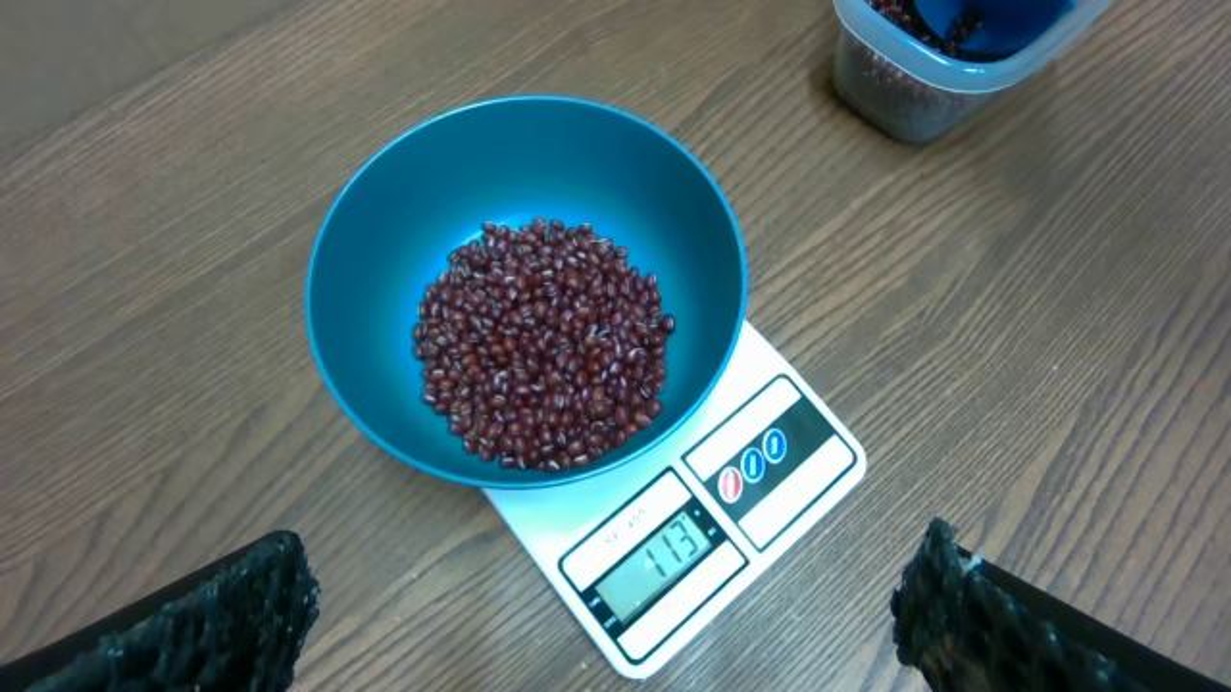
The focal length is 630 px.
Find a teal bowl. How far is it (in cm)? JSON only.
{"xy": [514, 160], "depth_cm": 28.9}
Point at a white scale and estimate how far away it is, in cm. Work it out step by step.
Pixel: (651, 539)
Opposite edges: (558, 590), (819, 396)
Apparent size = √((819 − 558)² + (590 − 396)²) = 325 px
Physical size ≈ 15.2 cm
Depth = focal length × physical size ÷ apparent size = 630 × 15.2 ÷ 325 = 29.5 cm
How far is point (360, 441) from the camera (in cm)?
31.3
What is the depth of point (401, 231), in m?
0.278
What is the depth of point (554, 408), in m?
0.264
